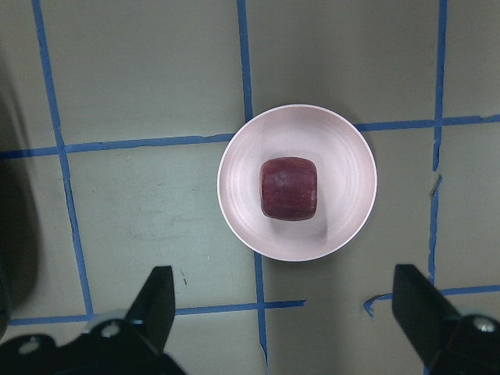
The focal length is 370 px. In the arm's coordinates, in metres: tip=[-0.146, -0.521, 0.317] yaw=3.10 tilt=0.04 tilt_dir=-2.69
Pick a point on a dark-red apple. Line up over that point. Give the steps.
Dark-red apple: pixel (289, 188)
Where the gripper would land: (263, 180)
Gap right in the picture ~ 0.027 m
Gap up in the picture ~ -0.009 m
Picture right, in the arm's axes = (cos(yaw), sin(yaw)) = (cos(3.10), sin(3.10)) = (-0.999, 0.042)
Picture up, in the arm's axes = (-sin(yaw), cos(yaw)) = (-0.042, -0.999)
Move = gap right * picture right + gap up * picture up = 0.027 * (-0.999, 0.042) + (-0.009) * (-0.042, -0.999) = (-0.027, 0.010) m
New position = tip + move = (-0.146, -0.521) + (-0.027, 0.010) = (-0.173, -0.511) m
Length of the move = sqrt((-0.027)**2 + 0.010**2) = 0.029 m
Lined up before the move (within 0.02 m)? 0.029 >= 0.02, so no
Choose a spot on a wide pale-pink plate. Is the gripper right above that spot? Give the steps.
Wide pale-pink plate: pixel (348, 188)
Where the gripper would land: (263, 180)
Gap right in the picture ~ 0.110 m
Gap up in the picture ~ -0.023 m
Picture right, in the arm's axes = (cos(yaw), sin(yaw)) = (cos(3.10), sin(3.10)) = (-0.999, 0.042)
Picture up, in the arm's axes = (-sin(yaw), cos(yaw)) = (-0.042, -0.999)
Move = gap right * picture right + gap up * picture up = 0.110 * (-0.999, 0.042) + (-0.023) * (-0.042, -0.999) = (-0.109, 0.028) m
New position = tip + move = (-0.146, -0.521) + (-0.109, 0.028) = (-0.255, -0.493) m
Length of the move = sqrt((-0.109)**2 + 0.028**2) = 0.113 m
Lined up (within 0.02 m)? 0.113 >= 0.02, so no
